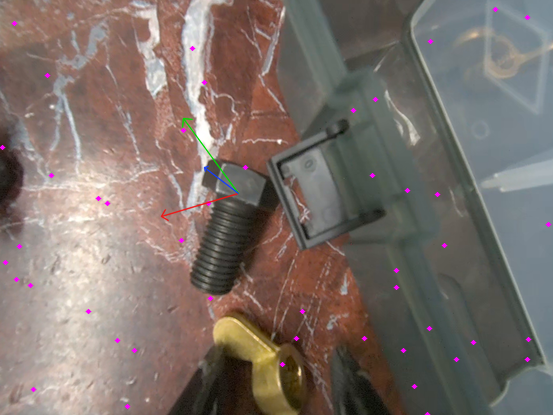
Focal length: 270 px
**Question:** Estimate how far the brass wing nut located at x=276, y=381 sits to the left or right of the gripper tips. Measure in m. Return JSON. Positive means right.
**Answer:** {"right_m": 0.001}

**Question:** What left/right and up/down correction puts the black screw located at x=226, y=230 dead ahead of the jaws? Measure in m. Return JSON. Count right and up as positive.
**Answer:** {"right_m": -0.015, "up_m": 0.042}

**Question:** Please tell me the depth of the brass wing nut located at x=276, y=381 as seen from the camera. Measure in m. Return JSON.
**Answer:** {"value_m": 0.087}

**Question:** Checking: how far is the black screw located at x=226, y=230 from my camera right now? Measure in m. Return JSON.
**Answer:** {"value_m": 0.087}

